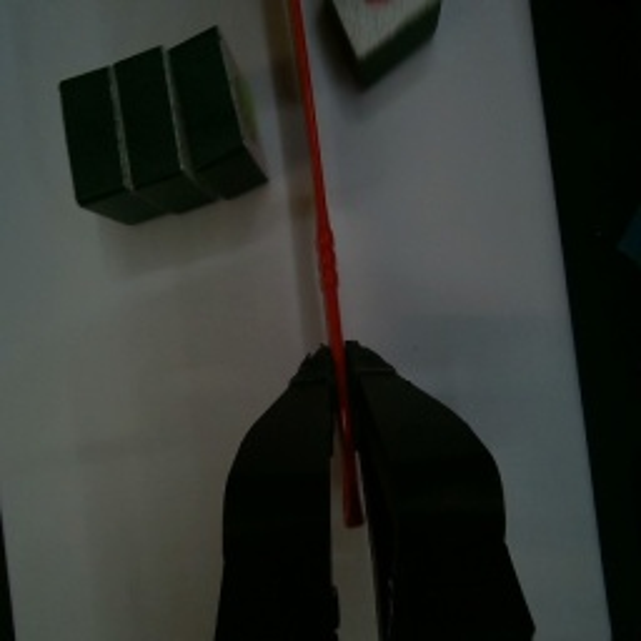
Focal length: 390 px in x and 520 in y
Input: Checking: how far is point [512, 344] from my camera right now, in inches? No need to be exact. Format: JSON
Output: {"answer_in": 6}
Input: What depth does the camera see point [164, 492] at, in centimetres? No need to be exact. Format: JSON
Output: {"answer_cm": 18}
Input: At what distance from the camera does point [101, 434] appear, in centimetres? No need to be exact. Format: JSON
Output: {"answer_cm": 18}
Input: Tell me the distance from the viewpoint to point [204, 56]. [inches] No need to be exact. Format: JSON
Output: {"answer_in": 5}
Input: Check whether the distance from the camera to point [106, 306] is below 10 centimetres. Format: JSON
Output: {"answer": false}
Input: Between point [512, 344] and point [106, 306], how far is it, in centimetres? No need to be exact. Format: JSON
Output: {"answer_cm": 18}
